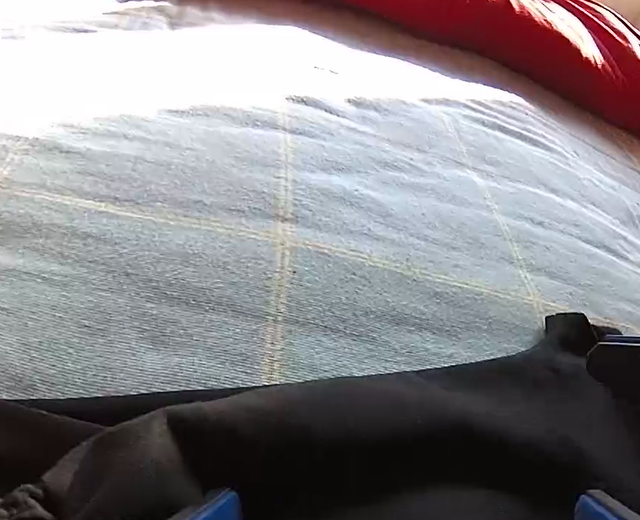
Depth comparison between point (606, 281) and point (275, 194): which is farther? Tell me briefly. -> Of the pair point (606, 281) and point (275, 194), the one farther out is point (606, 281).
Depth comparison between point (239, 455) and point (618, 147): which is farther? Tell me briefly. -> Of the pair point (239, 455) and point (618, 147), the one farther out is point (618, 147).
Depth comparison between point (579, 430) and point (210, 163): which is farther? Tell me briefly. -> Of the pair point (579, 430) and point (210, 163), the one farther out is point (210, 163).
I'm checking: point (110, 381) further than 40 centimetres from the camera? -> Nope
